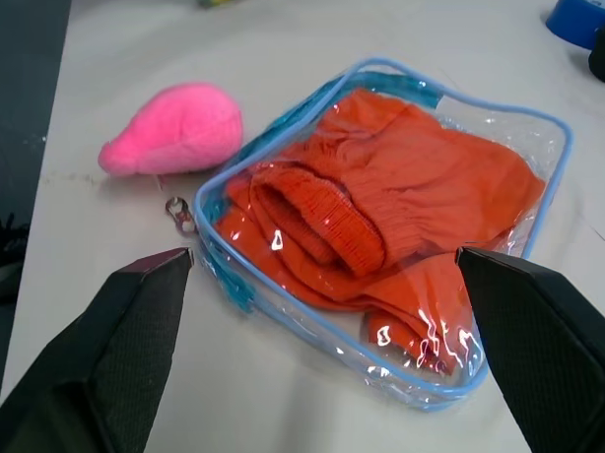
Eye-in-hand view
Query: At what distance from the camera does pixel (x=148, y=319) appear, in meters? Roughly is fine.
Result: 0.07
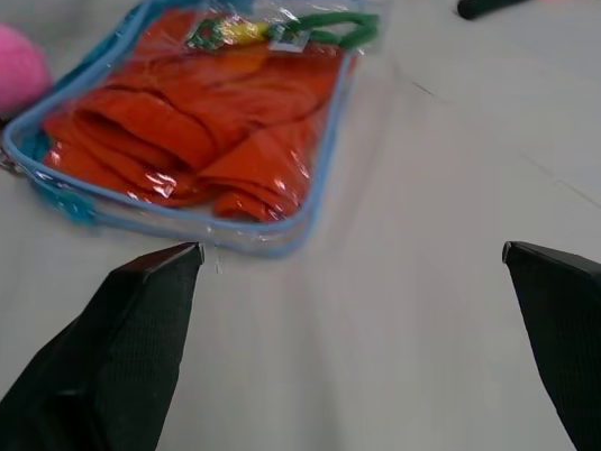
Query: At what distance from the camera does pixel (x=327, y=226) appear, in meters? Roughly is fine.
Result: 0.28
